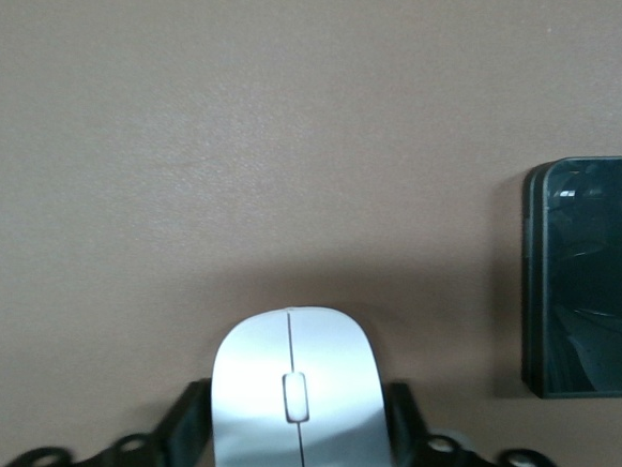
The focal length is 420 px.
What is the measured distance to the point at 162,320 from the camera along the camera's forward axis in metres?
0.156

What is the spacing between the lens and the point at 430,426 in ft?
0.518

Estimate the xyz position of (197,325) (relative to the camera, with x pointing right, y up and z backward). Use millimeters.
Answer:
(-42, -34, -156)

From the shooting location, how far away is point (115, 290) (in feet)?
0.511

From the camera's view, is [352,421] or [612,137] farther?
[612,137]

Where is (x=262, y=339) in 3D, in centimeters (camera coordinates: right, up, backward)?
(-1.6, -3.6, -13.9)

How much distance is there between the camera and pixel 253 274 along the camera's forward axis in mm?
155

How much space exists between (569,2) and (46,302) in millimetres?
222

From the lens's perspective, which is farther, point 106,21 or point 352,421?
point 106,21

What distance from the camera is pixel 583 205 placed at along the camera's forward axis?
5.36 inches

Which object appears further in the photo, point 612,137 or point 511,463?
point 612,137

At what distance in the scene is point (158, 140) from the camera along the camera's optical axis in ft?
0.503

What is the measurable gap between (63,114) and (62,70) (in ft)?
0.051

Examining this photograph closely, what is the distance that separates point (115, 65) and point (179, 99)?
1.01 inches

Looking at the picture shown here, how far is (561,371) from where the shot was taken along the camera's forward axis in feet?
0.454

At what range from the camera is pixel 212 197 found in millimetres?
154

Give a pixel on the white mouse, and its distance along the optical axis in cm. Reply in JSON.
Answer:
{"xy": [301, 352], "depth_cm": 13.7}

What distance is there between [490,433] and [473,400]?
0.015 m
